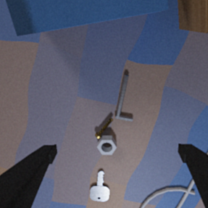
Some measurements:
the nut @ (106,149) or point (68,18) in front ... Point (68,18)
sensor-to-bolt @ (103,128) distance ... 24.1cm
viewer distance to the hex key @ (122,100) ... 22.8cm
